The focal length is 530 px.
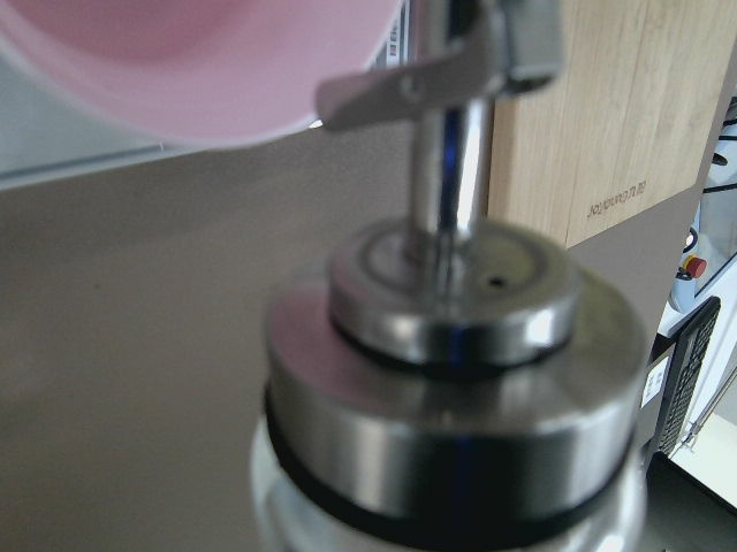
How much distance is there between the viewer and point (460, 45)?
113mm

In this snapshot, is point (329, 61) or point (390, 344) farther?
point (390, 344)

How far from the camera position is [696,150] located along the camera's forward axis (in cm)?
43.4

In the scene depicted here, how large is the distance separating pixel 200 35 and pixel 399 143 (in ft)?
0.499

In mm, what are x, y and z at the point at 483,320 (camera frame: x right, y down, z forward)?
(32, 13, 153)

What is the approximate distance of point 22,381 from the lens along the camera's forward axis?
0.697ft

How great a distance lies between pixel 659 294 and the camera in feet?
1.833

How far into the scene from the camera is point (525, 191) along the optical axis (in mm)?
325

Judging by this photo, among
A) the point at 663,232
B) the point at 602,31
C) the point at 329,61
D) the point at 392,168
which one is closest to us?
the point at 329,61

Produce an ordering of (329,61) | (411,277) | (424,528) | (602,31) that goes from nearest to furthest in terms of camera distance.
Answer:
1. (329,61)
2. (424,528)
3. (411,277)
4. (602,31)

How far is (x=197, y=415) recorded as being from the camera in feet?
0.891

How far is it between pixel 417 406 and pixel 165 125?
9.4cm

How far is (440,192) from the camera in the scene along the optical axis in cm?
15.7

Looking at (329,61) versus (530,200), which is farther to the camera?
(530,200)

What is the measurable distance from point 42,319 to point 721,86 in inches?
18.87

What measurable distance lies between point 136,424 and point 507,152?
0.798 feet

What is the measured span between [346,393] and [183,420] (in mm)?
155

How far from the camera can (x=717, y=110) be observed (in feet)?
1.468

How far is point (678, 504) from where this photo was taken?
0.731m

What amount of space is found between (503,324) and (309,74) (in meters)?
0.090

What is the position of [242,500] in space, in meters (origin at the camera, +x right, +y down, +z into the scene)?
(-0.076, 0.136, 0.318)

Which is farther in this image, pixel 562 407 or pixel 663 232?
pixel 663 232

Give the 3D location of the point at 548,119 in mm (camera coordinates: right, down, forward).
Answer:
(104, -90, 309)
